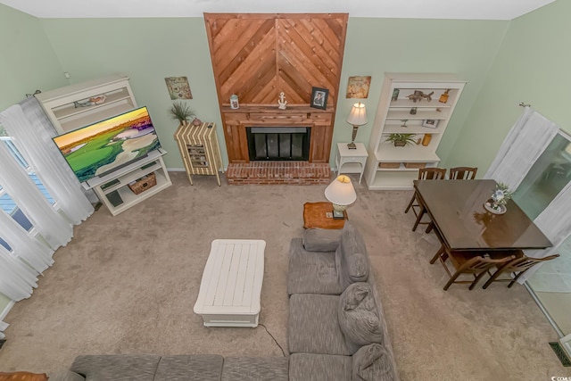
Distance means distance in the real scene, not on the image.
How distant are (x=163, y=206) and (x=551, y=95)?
600cm

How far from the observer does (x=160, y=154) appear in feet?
16.3

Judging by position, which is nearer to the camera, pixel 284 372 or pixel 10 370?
pixel 284 372

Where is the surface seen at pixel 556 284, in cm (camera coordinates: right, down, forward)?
(375, 130, 372)

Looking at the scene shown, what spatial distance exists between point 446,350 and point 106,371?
361 cm

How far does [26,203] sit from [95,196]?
129cm

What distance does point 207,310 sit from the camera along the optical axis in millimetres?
3018

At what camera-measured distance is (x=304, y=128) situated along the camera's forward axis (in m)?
5.05

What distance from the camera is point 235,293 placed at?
10.4 ft

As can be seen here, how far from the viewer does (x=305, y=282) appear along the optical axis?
128 inches

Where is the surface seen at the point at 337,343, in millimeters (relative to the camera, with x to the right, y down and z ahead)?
(533, 1567, 2744)

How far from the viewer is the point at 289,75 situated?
4496 millimetres

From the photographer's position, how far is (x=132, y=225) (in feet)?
15.2

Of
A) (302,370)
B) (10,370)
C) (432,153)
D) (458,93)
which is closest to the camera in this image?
(302,370)

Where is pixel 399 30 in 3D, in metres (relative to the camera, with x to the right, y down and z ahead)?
(1.71, -2.40, 4.03)

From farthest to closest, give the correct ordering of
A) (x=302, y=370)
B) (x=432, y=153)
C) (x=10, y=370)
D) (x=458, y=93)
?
(x=432, y=153)
(x=458, y=93)
(x=10, y=370)
(x=302, y=370)

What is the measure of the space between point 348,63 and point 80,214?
5149 mm

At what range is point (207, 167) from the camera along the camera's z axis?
5133mm

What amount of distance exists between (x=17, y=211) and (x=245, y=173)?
3.46 meters

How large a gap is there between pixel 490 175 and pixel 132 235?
19.2 feet

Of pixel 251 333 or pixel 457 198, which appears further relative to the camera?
pixel 457 198

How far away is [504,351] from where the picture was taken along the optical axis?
3143 mm

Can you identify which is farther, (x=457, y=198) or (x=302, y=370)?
(x=457, y=198)
